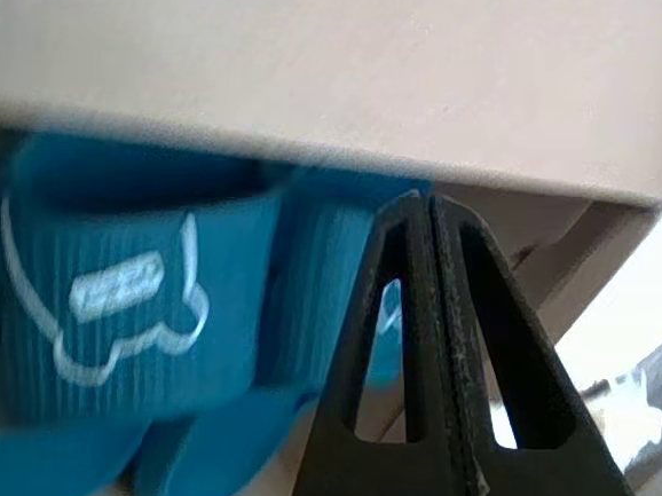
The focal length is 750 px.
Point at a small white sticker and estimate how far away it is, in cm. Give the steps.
Location: (110, 290)
Edge pixels: (69, 304), (164, 270)
Apparent size = sqrt((164 - 69)^2 + (304 - 270)^2) = 101 px
Physical size ≈ 3.1 cm
Depth = focal length * physical size / apparent size = 750 * 3.1 / 101 = 23.0 cm
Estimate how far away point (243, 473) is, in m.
0.396
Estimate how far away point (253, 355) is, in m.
0.284
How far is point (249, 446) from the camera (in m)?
0.384
